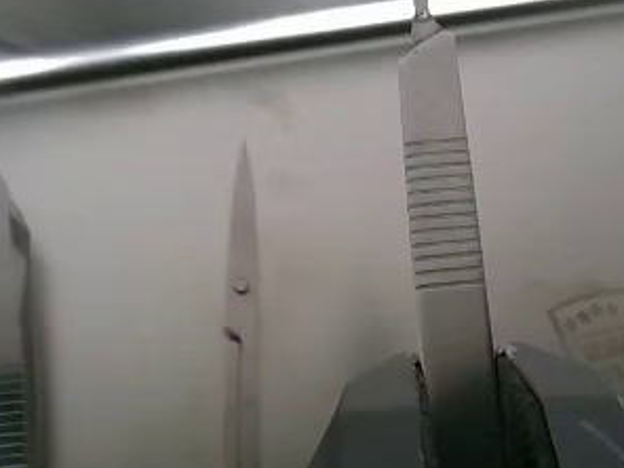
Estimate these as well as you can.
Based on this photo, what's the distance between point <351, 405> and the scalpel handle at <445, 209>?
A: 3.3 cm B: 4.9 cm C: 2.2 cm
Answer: A
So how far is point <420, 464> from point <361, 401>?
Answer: 1.1 cm
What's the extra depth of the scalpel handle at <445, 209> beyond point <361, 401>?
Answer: 2.3 cm
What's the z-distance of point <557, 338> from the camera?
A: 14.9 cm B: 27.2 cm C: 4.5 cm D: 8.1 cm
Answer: A
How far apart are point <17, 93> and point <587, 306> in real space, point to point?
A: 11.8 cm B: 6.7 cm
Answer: A
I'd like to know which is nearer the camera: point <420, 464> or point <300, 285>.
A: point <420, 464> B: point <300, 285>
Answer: A
